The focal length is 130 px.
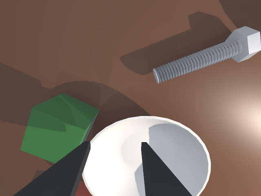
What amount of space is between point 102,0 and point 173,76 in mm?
119

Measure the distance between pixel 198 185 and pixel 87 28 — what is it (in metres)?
0.250

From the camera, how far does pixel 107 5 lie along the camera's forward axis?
0.146m

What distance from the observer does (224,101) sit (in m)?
0.176

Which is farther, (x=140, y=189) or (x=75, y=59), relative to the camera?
(x=140, y=189)

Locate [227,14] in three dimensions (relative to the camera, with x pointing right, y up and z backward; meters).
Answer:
(0.113, 0.097, -0.146)

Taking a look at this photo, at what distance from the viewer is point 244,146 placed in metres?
0.197

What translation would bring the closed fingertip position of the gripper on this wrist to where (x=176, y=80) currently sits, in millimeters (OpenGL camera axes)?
(76, 68, -50)

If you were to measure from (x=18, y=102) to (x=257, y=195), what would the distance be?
0.431 metres

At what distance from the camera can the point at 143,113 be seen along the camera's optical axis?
0.184 meters

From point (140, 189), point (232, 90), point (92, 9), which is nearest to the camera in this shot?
point (92, 9)

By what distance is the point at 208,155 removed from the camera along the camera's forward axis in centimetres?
15.0

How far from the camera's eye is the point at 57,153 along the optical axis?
0.139 metres

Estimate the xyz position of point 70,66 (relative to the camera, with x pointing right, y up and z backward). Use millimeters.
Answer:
(-80, 42, -167)

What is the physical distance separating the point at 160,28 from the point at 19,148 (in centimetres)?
28.2

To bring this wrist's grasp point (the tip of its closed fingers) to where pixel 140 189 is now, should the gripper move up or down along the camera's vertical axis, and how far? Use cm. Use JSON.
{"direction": "down", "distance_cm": 10.3}

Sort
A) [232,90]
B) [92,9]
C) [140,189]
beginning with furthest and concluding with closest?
1. [140,189]
2. [232,90]
3. [92,9]

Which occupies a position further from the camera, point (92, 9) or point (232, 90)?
point (232, 90)

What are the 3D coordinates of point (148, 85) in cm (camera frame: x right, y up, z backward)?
(2.4, 1.7, -17.2)

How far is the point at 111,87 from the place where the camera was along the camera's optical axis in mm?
174

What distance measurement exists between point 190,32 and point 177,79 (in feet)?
0.188

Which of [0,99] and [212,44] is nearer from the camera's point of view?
[212,44]

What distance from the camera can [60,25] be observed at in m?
0.153

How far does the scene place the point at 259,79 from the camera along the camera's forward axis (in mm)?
167

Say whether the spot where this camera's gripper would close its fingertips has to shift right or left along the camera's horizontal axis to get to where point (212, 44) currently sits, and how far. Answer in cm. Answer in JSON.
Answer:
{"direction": "right", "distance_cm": 11.5}

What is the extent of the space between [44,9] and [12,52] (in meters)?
0.071

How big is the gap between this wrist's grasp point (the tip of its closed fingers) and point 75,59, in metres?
0.120
